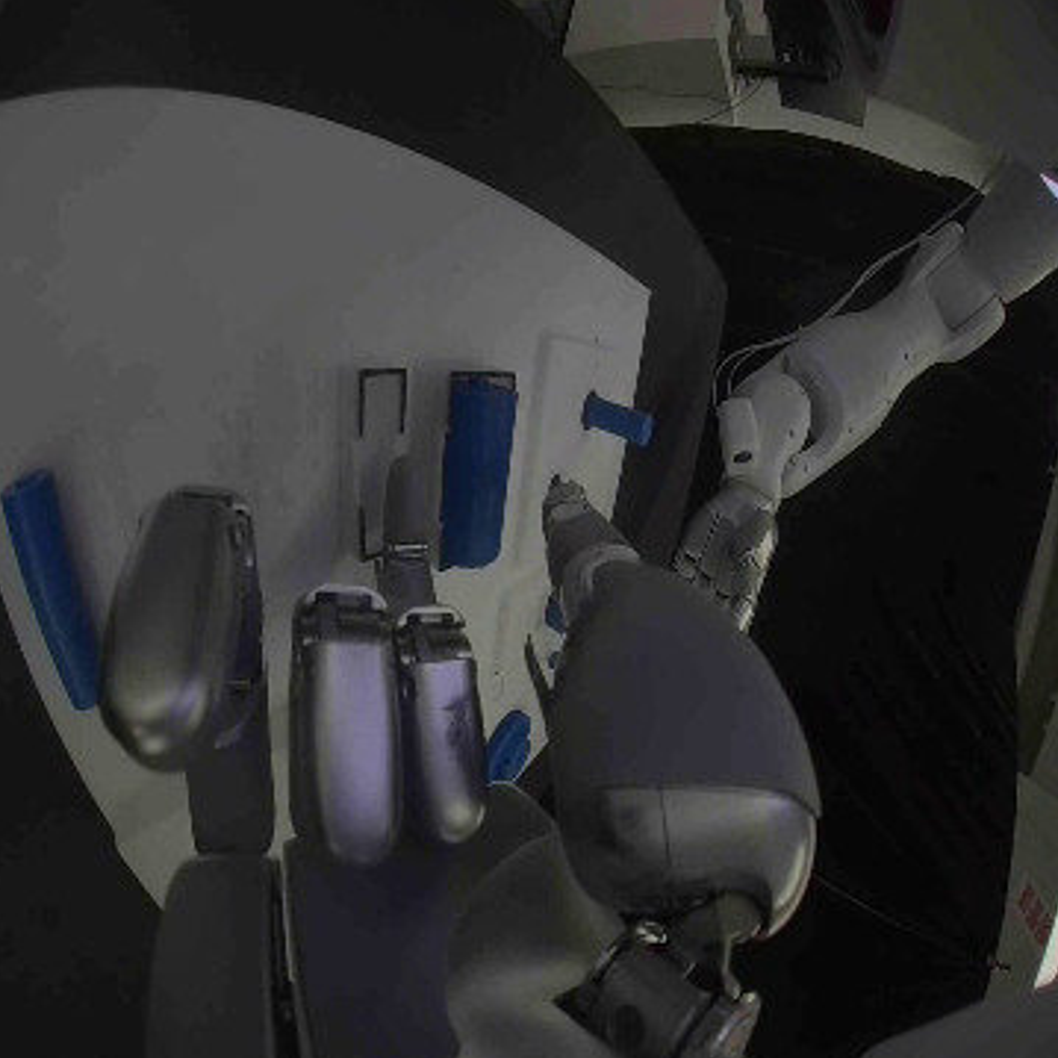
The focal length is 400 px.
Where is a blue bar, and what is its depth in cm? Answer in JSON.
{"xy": [475, 464], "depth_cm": 14.8}
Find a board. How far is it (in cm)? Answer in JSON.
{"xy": [231, 266], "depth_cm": 8.5}
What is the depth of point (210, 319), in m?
0.086
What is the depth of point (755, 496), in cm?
33.6
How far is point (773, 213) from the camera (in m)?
0.869
